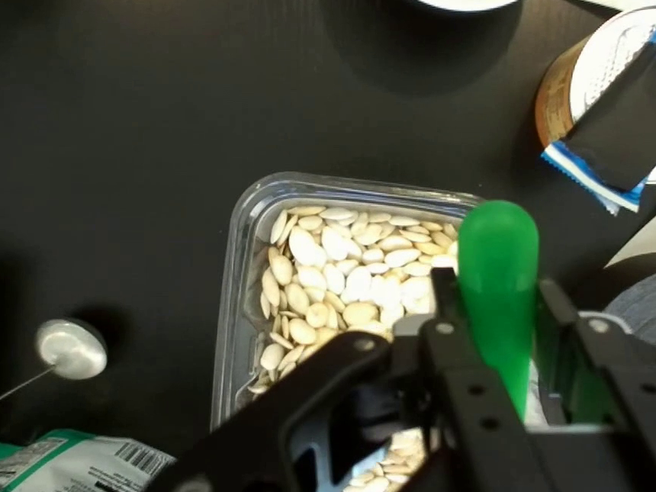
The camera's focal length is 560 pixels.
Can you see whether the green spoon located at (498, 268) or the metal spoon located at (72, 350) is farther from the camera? metal spoon
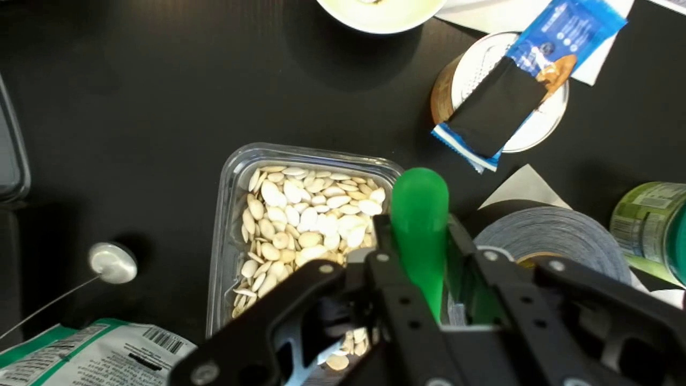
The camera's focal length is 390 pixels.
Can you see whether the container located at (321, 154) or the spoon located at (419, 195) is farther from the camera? container
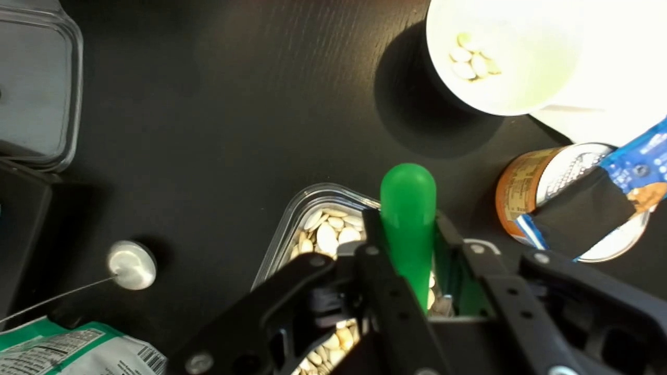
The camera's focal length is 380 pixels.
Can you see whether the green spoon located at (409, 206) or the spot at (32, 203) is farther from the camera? spot at (32, 203)
